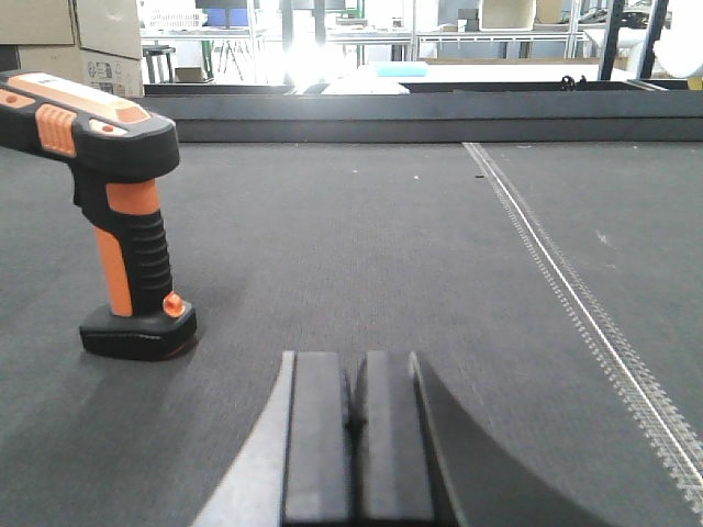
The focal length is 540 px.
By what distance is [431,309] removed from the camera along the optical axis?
0.430m

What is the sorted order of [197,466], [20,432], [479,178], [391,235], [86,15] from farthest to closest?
[86,15] > [479,178] > [391,235] > [20,432] > [197,466]

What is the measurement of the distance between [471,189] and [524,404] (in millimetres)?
415

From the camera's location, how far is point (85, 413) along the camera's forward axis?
0.324 m

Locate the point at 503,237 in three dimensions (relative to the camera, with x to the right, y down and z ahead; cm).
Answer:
(15.4, -0.9, 55.7)

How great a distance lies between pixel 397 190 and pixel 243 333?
0.360 metres

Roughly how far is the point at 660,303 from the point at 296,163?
0.541m

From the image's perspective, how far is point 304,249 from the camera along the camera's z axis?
0.539 metres

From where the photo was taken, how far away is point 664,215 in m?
0.606

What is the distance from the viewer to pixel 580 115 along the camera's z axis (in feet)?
2.950

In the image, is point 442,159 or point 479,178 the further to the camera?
point 442,159

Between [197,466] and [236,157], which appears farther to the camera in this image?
[236,157]

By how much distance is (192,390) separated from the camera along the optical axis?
34.1cm

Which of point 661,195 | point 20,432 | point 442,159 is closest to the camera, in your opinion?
point 20,432

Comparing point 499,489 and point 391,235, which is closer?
point 499,489

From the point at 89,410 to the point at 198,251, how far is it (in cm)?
22.8

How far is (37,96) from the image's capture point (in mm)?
313

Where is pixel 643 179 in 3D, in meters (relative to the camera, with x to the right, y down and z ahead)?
(0.381, -0.087, 0.722)

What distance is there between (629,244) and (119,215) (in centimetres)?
45.9

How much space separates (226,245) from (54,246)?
17.2cm

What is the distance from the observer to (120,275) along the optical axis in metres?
0.355

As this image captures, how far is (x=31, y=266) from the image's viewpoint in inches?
20.19

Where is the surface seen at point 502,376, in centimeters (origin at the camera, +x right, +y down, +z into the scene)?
(9.6, 8.3, 35.1)
